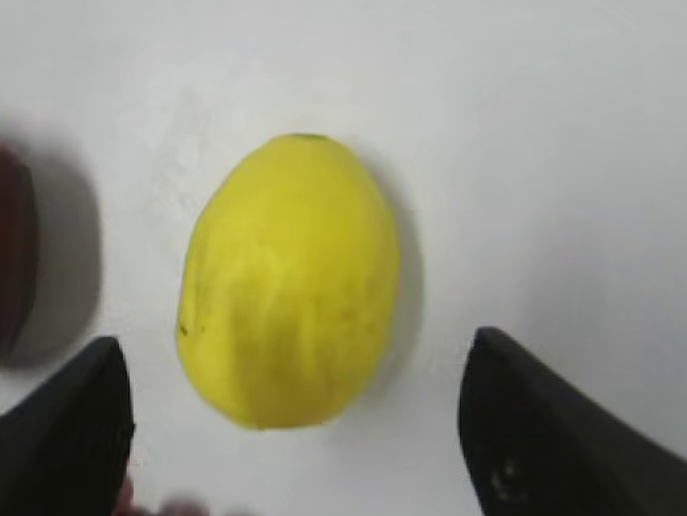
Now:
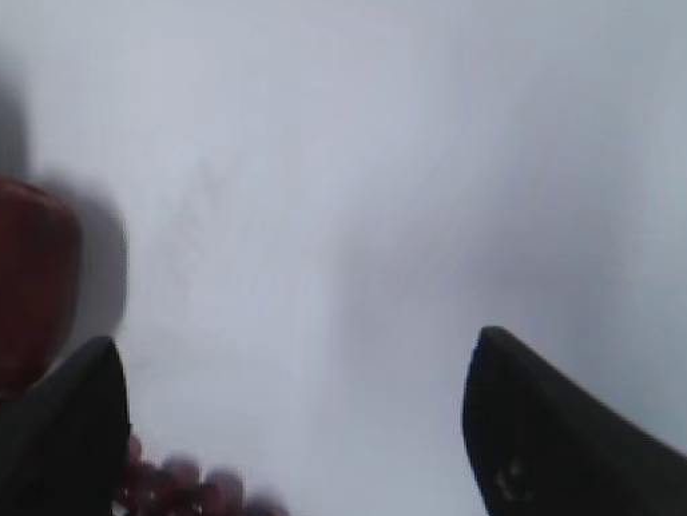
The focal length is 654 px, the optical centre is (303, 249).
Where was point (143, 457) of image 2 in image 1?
[134, 501]
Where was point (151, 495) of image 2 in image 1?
out of view
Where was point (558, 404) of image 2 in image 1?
on the gripper
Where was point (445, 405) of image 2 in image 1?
hidden
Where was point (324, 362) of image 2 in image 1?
hidden
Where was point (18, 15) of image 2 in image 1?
out of view
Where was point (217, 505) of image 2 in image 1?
out of view
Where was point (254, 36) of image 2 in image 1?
out of view
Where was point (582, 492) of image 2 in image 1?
on the gripper
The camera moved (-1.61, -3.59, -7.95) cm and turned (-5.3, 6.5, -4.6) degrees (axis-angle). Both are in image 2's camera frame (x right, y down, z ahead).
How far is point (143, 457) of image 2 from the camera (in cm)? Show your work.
Match in image 1: (134, 501)
Lens distortion: small
With the camera's turn undone = (134, 501) rotated by (5.3, -6.5, 4.6) degrees = (41, 425)
Parallax in x = 41 - 143 = -102 px
Pixels from centre = 41 - 303 = -262 px
Depth = (focal length * move right - pixels from centre * move ahead) / parallax = (654 * (-1.61) - (-262) * (-7.95)) / (-102) = (-1052.94 - 2082.9) / (-102) = -3135.84 / (-102) = 30.7 cm
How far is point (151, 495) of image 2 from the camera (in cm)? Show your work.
Match in image 1: out of view, so can't triangulate
Depth: about 29.2 cm
